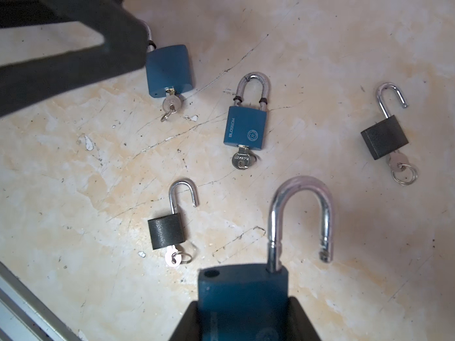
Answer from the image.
If the image were flipped so that left becomes right, which side of the small blue padlock located at (246, 119) would the dark padlock located at (164, 226) be on, left or right?
Right.
If the photo were rotated 180 degrees, would the small blue padlock located at (246, 119) be to the left or right of the dark padlock located at (164, 226)?
Left.
If this photo were flipped upside down, would the dark padlock located at (164, 226) appear above the small blue padlock located at (246, 119)?
Yes.
